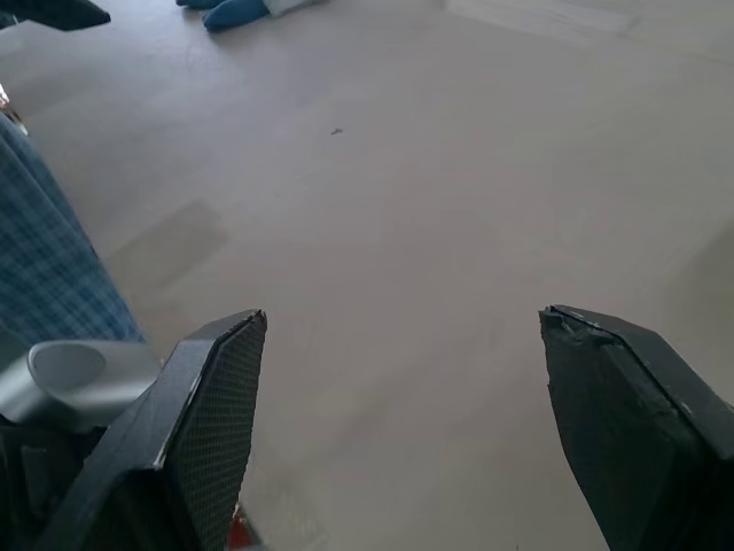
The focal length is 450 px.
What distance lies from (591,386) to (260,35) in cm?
48.5

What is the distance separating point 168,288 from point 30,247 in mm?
669

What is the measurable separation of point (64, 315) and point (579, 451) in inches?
37.62

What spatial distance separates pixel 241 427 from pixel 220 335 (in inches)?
0.69

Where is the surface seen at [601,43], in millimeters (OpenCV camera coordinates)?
(178, -174, 336)

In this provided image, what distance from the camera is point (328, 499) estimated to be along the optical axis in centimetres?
17.0

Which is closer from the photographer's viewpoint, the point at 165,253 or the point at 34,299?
the point at 165,253

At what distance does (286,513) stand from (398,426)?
54mm

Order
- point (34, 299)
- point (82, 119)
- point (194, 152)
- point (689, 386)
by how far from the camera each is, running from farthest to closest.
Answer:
point (34, 299) → point (82, 119) → point (194, 152) → point (689, 386)

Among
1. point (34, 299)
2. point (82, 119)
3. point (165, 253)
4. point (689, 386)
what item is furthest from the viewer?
point (34, 299)

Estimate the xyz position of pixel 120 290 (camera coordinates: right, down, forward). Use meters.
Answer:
(-0.144, 0.009, 0.266)

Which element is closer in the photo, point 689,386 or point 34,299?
point 689,386

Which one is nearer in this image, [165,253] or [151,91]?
[165,253]

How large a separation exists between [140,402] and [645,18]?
0.434 meters

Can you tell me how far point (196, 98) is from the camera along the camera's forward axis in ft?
1.301

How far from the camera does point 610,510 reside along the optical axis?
0.071 m

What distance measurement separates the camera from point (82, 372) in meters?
0.414

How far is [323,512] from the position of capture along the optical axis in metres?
0.168

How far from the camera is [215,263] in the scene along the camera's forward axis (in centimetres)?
26.6

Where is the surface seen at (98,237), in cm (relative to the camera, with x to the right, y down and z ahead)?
(-17.9, -2.6, 30.2)

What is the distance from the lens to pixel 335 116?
334 millimetres

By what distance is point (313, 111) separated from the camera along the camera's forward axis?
0.344 metres

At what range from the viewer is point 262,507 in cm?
17.5
